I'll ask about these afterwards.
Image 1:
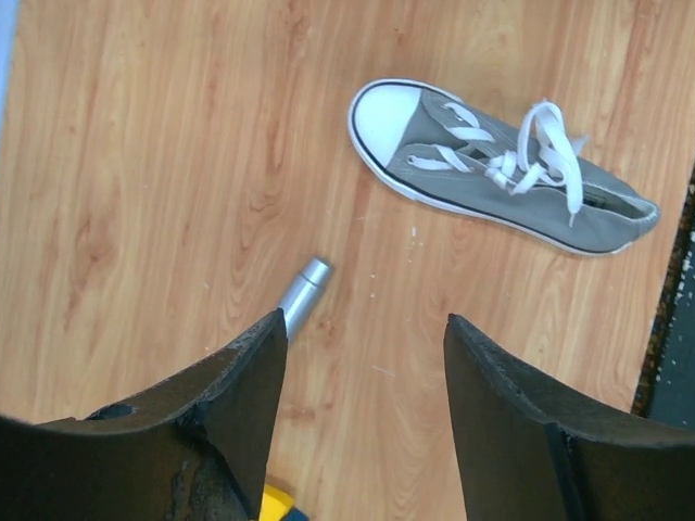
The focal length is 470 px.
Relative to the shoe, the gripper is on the left.
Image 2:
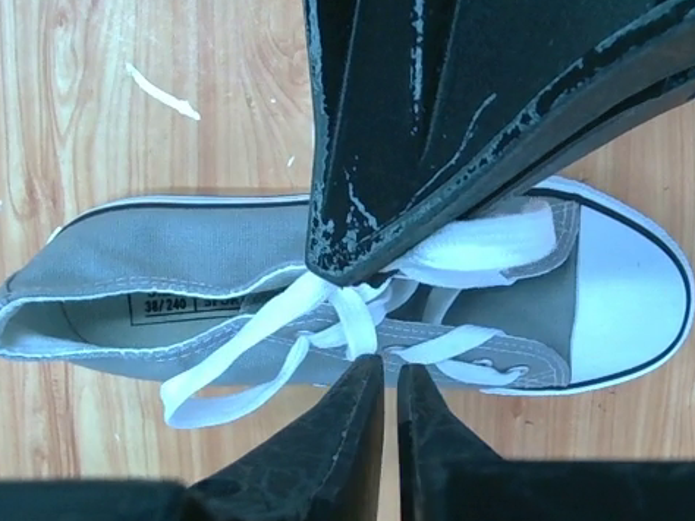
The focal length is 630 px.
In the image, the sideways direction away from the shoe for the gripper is left.
